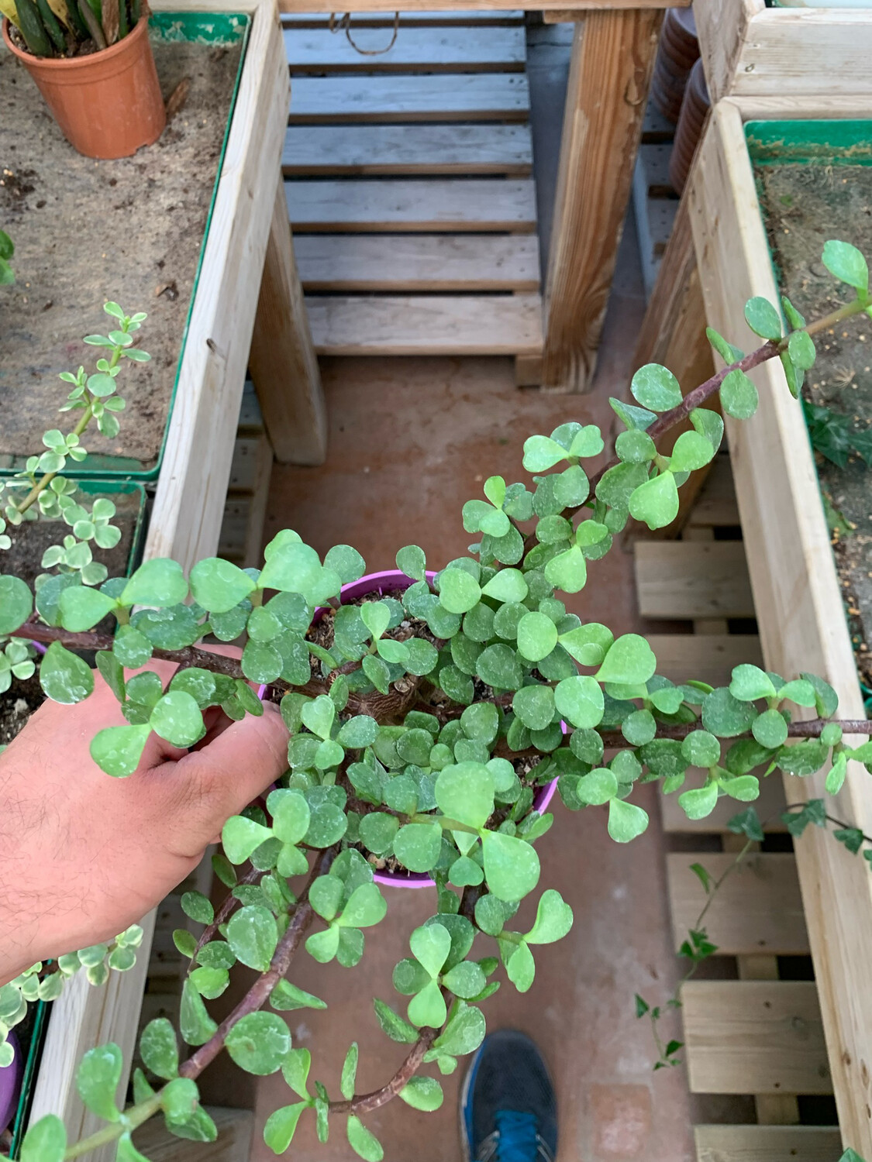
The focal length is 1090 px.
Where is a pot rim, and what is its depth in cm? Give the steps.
Pixel: (404, 583)
Edges: (379, 572), (435, 885)
Apparent size = √((435 - 379)² + (885 - 572)²) = 318 px
True size ≈ 13.5 cm
Distance from the camera = focal length × true size / apparent size = 1090 × 13.5 / 318 = 46.3 cm
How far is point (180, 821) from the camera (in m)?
0.370
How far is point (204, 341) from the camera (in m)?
0.458
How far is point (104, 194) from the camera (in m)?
0.505
